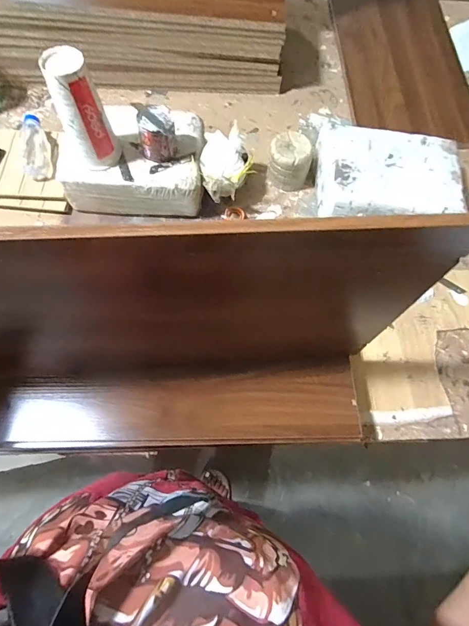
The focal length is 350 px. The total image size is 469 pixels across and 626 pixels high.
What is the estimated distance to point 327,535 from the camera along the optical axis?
1.201 metres

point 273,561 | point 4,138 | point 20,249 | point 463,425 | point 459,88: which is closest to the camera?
point 273,561

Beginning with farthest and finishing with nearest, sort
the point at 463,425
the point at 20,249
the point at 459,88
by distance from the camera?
the point at 459,88
the point at 463,425
the point at 20,249

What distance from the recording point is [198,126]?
0.739 meters

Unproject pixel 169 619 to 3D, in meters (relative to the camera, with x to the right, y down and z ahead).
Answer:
(-0.036, 0.171, 0.193)

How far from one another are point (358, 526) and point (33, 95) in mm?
1602

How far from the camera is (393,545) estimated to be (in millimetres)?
1218

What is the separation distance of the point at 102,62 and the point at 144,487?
0.924m

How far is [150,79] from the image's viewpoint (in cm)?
86.0

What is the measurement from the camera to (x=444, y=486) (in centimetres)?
137.9

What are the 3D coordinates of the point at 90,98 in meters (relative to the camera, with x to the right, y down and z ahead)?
(-0.227, -0.339, 0.568)

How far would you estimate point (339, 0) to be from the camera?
1.012 m

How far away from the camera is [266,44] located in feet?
2.619

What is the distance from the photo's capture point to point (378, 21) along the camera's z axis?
99.3cm

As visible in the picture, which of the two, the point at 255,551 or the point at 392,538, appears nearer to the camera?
the point at 255,551

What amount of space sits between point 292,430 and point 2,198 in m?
0.731

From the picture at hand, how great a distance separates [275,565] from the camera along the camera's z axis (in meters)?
0.228

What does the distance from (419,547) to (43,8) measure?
1880 millimetres

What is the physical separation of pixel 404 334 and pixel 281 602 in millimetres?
553

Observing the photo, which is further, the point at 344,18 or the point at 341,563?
the point at 341,563

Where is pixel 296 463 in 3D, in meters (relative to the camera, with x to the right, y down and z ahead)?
(0.256, 0.617, 1.420)

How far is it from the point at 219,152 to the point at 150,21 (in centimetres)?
33.7

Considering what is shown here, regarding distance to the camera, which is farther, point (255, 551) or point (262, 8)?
point (262, 8)
